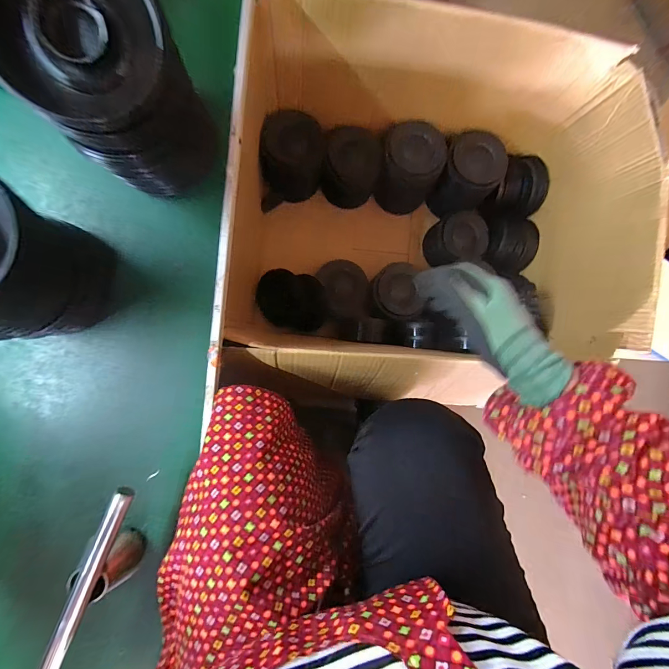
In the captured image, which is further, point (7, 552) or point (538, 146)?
point (538, 146)

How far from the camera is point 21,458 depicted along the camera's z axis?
14.84 inches

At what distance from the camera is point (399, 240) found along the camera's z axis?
822 mm

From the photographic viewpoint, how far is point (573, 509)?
316 mm

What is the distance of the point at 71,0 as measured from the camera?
9.18 inches

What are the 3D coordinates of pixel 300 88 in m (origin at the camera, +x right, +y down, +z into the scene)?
(-0.061, -0.437, 0.592)

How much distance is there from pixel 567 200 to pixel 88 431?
872 mm

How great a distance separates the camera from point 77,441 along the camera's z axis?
0.385 metres

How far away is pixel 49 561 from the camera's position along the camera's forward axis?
1.284 feet

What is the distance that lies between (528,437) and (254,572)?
0.900ft

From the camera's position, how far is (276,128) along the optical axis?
2.113 ft

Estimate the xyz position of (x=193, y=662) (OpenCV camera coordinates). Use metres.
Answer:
(-0.132, 0.307, 0.312)

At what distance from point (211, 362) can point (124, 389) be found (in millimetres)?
106

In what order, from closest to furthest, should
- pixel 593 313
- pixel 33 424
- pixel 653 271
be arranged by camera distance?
pixel 33 424
pixel 653 271
pixel 593 313

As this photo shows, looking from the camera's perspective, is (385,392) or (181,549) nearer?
(181,549)

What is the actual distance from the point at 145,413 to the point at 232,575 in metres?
0.203

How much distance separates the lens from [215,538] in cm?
31.0

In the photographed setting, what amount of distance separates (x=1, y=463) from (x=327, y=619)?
1.294ft

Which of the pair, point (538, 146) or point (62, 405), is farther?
point (538, 146)

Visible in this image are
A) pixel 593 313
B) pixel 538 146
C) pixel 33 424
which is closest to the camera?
pixel 33 424

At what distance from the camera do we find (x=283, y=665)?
225 millimetres

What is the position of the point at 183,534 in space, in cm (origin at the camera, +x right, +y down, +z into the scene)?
(-15.3, 20.2, 33.6)

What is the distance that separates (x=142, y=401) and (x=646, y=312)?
2.333 ft
